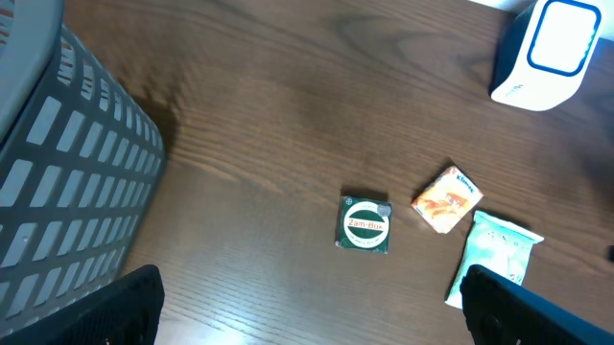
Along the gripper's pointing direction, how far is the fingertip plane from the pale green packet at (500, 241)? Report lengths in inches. 9.5 inches.
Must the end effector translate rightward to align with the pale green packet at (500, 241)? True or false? True.
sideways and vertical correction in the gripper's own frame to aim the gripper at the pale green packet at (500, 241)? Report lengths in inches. Right by 9.5 inches and down by 7.0 inches.
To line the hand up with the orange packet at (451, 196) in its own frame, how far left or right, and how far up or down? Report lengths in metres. Right by 0.181 metres and down by 0.128 metres.
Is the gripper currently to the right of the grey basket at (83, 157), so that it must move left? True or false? True.
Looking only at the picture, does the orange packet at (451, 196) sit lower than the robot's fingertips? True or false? False.
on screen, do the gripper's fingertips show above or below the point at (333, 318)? Above.
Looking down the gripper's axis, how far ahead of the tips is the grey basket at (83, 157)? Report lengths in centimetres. 12.3 centimetres.
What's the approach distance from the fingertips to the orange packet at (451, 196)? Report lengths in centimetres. 26.9 centimetres.
